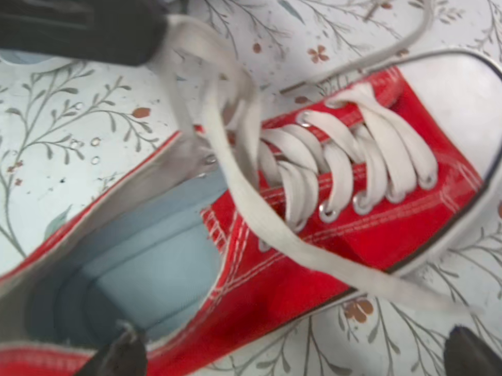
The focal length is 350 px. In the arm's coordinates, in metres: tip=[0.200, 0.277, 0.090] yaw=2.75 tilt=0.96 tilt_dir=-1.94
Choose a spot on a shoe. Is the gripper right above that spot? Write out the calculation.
Shoe: at (230, 238)
Where the gripper would land: (304, 349)
Gap right in the image ≈ -0.026 m
Gap up in the image ≈ 0.034 m
Image right, in the arm's axes = (cos(yaw), sin(yaw)) = (cos(2.75), sin(2.75)) = (-0.924, 0.382)
Image up, in the arm's axes = (-sin(yaw), cos(yaw)) = (-0.382, -0.924)
Move = gap right × image right + gap up × image up = -0.026 × (-0.924, 0.382) + 0.034 × (-0.382, -0.924) = (0.011, -0.041) m
Goal = tip + move = (0.200, 0.277) + (0.011, -0.041) = (0.211, 0.236) m
Length of the move = √(0.011² + (-0.041)²) = 0.042 m
Lined up (within 0.02 m)? 0.042 ≥ 0.02, so no
